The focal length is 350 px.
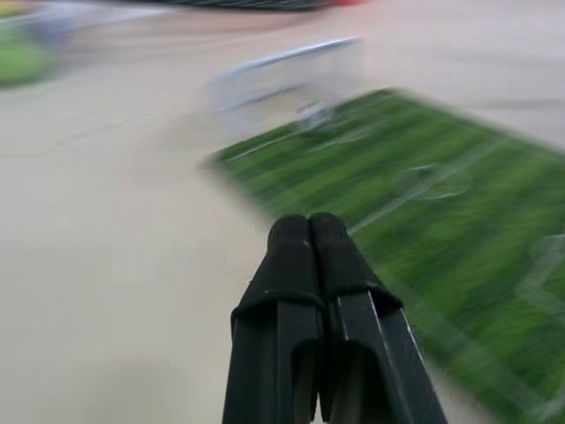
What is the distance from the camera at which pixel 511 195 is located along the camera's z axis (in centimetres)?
20.2

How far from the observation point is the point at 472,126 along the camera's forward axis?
0.880 ft

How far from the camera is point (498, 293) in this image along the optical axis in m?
0.151

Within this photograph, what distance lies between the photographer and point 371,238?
7.11 inches

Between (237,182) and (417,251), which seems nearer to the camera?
(417,251)

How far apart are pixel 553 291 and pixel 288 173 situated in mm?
152

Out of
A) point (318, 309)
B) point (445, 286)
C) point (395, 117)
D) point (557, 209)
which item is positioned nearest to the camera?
point (318, 309)

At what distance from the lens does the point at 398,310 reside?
6.4 centimetres

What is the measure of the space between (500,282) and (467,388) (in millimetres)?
56

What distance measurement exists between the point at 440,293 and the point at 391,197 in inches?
2.75

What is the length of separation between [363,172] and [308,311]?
17.8cm

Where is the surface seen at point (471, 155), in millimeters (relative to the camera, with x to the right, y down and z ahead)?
(129, -39, 236)

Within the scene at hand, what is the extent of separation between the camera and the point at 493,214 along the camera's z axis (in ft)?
0.625

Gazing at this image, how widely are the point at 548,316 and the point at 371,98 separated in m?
0.230

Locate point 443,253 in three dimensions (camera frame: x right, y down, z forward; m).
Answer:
(0.079, 0.019, 0.170)

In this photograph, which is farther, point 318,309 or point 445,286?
point 445,286

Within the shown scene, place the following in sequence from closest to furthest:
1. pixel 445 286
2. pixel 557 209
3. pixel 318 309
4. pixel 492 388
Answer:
pixel 318 309 → pixel 492 388 → pixel 445 286 → pixel 557 209

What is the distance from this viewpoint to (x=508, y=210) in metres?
0.192

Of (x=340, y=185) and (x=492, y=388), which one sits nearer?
(x=492, y=388)

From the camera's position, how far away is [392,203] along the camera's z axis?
7.92 inches

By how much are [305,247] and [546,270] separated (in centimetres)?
14.5

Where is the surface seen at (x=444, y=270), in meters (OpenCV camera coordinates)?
(0.076, 0.027, 0.162)

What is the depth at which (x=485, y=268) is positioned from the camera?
0.162m
